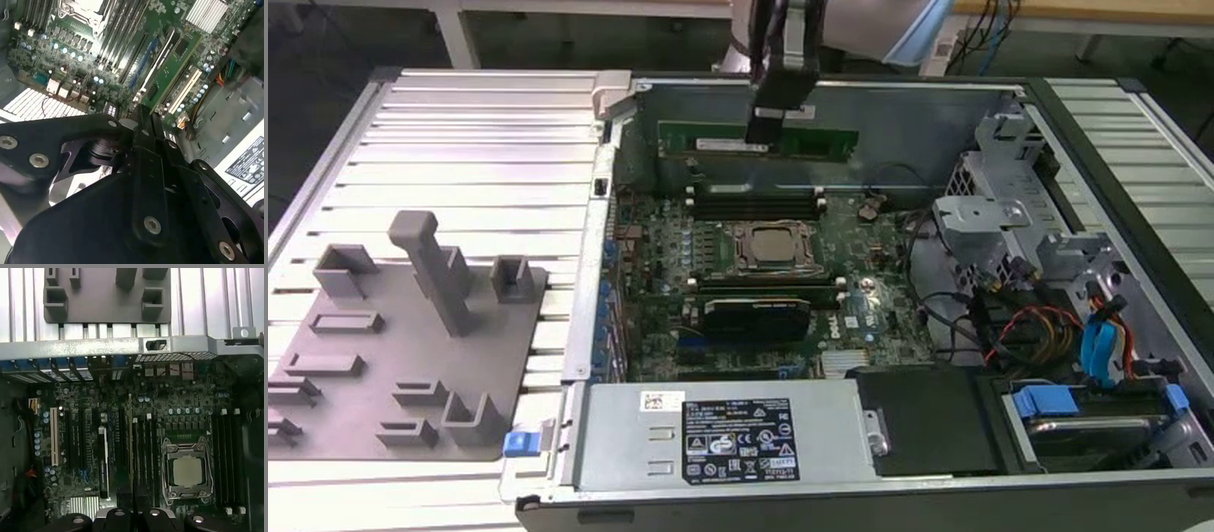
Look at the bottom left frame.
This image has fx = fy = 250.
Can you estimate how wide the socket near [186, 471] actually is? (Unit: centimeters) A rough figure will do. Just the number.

8

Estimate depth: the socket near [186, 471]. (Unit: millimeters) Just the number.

376

